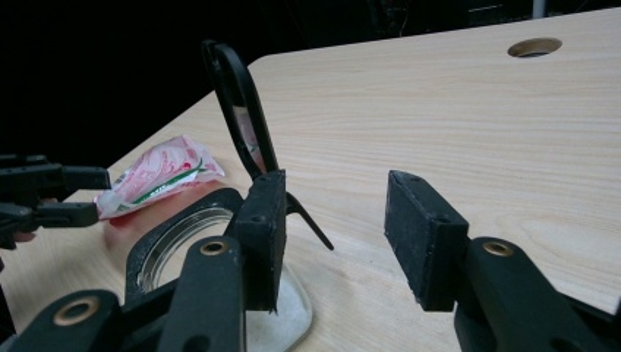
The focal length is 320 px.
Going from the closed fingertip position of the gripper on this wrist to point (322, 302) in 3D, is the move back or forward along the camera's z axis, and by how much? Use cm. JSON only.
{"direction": "forward", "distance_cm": 9.6}

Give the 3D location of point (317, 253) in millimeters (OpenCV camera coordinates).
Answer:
(5, 58, 241)

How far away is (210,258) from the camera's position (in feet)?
0.215

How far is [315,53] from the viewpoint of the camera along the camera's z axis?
613 mm

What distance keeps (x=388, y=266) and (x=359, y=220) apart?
0.048 meters

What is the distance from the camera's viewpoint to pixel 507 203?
21.6 centimetres

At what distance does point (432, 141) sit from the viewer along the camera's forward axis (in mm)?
292

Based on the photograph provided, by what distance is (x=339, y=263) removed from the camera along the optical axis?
22.7 centimetres

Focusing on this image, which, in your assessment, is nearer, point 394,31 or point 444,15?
point 444,15

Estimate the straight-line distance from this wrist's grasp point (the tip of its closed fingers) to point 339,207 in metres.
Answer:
0.160

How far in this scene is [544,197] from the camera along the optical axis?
209 millimetres

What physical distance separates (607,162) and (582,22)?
244mm

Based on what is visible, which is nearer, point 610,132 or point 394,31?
point 610,132

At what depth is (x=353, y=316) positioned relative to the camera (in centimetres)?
19.4

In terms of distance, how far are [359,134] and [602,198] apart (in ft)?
0.673

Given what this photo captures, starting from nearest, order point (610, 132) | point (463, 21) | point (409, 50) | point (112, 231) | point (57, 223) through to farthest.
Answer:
point (610, 132), point (57, 223), point (112, 231), point (409, 50), point (463, 21)

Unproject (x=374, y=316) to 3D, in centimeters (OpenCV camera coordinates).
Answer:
(3.8, 8.4, 19.0)

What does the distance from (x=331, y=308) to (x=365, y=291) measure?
0.080ft

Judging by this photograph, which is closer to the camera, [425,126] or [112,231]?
[425,126]

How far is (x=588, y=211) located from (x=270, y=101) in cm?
41.5

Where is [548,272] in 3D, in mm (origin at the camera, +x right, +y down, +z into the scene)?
(131, 53, 174)

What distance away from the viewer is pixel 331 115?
15.76 inches

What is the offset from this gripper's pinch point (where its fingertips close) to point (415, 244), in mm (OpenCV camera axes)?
(18, 11, -31)

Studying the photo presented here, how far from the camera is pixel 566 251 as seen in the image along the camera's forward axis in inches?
7.04

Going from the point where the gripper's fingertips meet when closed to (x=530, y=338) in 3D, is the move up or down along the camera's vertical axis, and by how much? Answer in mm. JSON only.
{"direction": "down", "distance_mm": 17}

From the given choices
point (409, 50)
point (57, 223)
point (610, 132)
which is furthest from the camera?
point (409, 50)

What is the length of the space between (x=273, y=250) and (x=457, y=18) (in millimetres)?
1871
